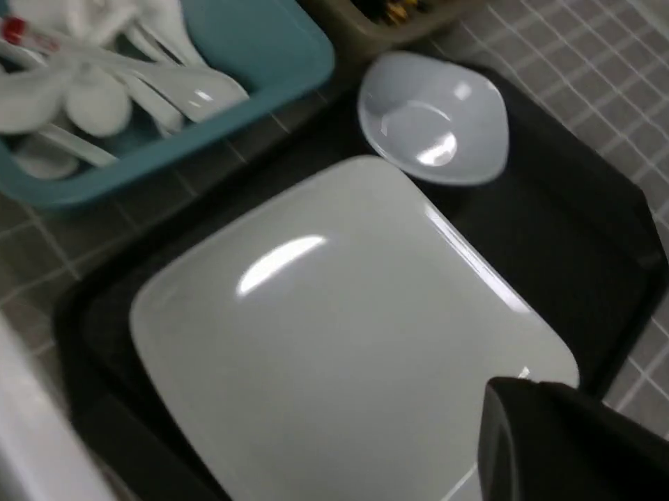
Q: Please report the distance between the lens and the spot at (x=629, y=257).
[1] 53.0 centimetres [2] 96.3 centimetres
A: 1
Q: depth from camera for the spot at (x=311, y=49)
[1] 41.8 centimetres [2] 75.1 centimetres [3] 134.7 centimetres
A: 1
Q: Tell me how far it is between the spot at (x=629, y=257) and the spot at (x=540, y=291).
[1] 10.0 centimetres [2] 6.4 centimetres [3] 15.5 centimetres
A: 1
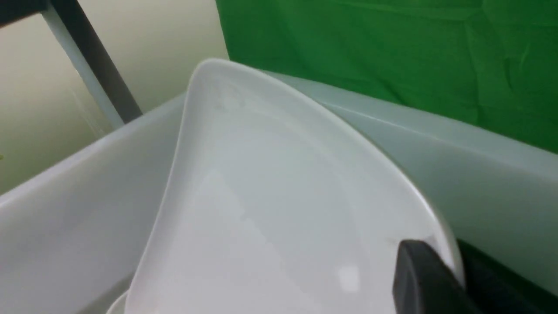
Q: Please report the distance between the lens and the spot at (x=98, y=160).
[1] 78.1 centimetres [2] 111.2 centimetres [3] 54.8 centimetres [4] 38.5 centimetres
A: 4
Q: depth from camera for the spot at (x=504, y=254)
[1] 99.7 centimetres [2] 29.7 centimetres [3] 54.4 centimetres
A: 2
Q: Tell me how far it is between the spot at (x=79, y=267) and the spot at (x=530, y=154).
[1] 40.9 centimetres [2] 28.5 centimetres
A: 1
